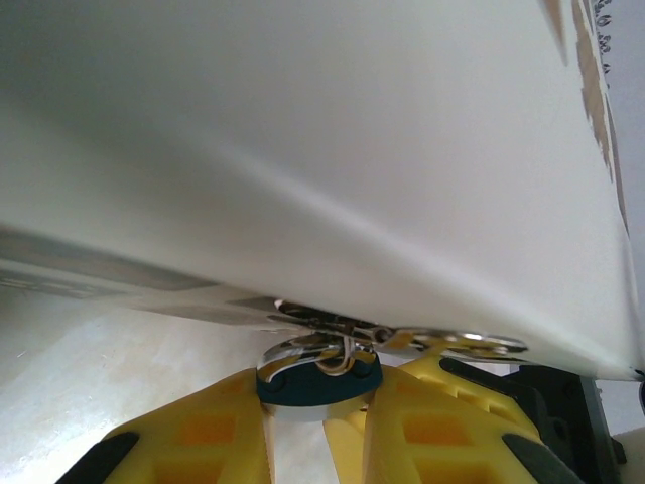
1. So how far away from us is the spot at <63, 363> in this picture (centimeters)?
11.0cm or so.
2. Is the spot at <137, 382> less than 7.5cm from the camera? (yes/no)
No.
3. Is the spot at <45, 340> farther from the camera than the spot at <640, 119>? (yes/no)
No.
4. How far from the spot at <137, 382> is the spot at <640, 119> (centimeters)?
Straight line: 63.0cm.
